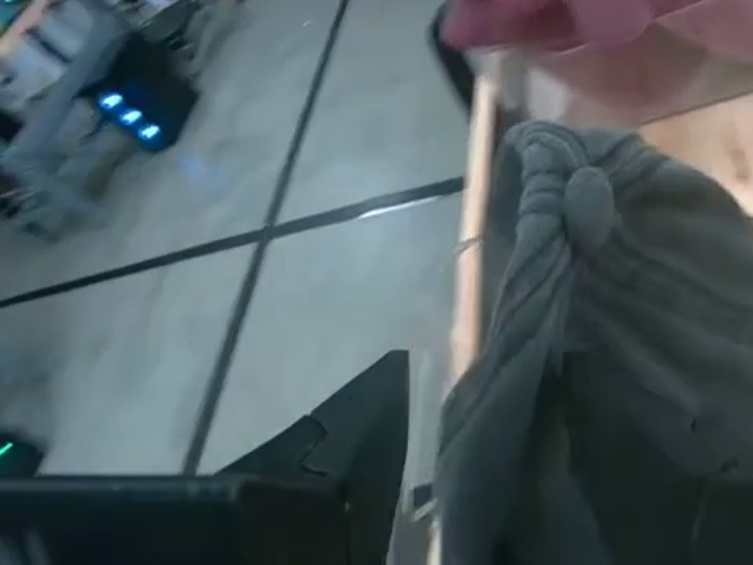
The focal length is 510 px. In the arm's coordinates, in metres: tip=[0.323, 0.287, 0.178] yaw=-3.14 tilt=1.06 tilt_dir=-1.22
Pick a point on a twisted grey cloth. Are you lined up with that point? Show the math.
Twisted grey cloth: pixel (612, 314)
Where the gripper would land if lowered vertically: (670, 520)
Gap right in the picture: about 0.025 m, after correcting for the viewing angle (in raw pixels, the point is left of the landing spot)
Gap up in the picture: about 0.015 m
Picture right, in the arm's axes = (cos(yaw), sin(yaw)) = (cos(-3.14), sin(-3.14)) = (-1.000, -0.002)
Picture up, in the arm's axes = (-sin(yaw), cos(yaw)) = (0.002, -1.000)
Move = gap right * picture right + gap up * picture up = 0.025 * (-1.000, -0.002) + 0.015 * (0.002, -1.000) = (-0.025, -0.015) m
Target = tip + move = (0.323, 0.287) + (-0.025, -0.015) = (0.298, 0.272) m
Length of the move = sqrt((-0.025)^2 + (-0.015)^2) = 0.029 m
Lined up (within 0.02 m)? 0.029 >= 0.02, so no
